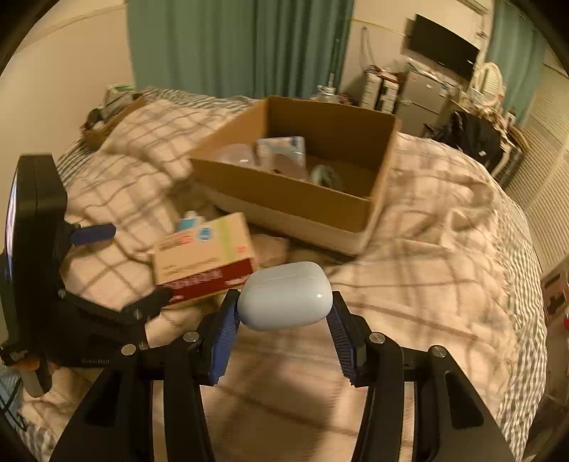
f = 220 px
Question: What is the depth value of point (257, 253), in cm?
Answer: 23.5 cm

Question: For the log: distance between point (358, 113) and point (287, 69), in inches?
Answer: 86.3 in

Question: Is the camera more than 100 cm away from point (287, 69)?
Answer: yes

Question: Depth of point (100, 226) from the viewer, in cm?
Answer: 16.3 cm

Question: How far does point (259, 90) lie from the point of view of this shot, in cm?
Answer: 198.7 cm

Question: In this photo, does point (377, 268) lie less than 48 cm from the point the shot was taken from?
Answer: yes

